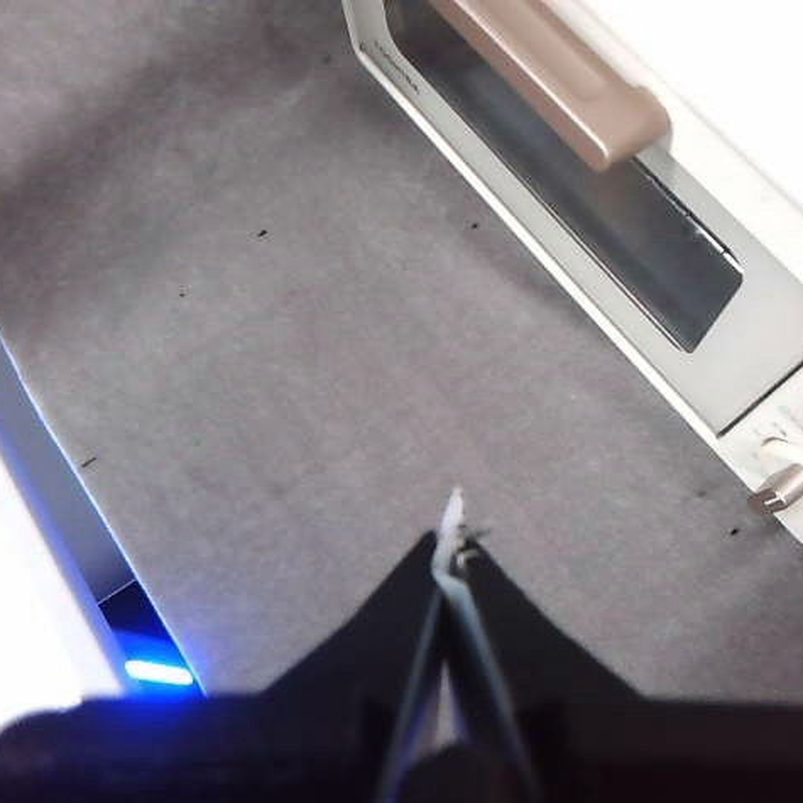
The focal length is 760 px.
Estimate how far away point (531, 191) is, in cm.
35.8
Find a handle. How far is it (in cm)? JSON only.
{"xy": [602, 117], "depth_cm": 22.3}
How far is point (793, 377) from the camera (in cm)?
26.8
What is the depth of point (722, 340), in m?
0.298
